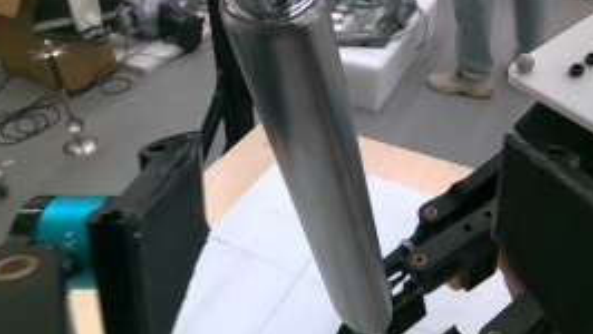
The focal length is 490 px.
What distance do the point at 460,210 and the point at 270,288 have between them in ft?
1.192

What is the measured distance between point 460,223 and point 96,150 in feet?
5.863

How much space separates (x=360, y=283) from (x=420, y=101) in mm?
1974

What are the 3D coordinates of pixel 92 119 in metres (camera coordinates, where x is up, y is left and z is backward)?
(0.194, 0.821, -1.950)

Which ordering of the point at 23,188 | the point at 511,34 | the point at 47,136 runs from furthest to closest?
the point at 511,34 > the point at 47,136 > the point at 23,188

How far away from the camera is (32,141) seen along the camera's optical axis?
72.37 inches

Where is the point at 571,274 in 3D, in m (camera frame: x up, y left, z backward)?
(-0.017, -0.042, -0.074)

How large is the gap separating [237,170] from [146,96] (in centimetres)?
153.5

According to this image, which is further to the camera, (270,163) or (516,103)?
(516,103)

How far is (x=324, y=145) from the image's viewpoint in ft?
0.301

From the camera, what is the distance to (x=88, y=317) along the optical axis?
1.674 feet

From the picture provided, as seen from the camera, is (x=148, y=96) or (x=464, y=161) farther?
(x=148, y=96)

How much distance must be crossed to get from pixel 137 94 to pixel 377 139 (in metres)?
1.061

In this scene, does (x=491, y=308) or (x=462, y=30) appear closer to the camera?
(x=491, y=308)

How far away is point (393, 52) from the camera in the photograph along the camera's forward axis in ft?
6.420

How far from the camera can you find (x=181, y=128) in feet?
6.198

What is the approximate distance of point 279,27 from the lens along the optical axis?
0.074m

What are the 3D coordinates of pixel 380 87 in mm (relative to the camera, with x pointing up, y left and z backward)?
(316, -333, -1912)

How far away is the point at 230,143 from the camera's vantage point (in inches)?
65.23

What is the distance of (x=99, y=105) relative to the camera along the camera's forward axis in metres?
2.031

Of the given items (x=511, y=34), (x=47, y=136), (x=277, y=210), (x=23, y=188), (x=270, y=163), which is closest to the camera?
(x=277, y=210)

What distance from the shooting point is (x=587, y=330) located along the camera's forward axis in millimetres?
70

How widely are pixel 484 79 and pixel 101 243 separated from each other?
2125 millimetres
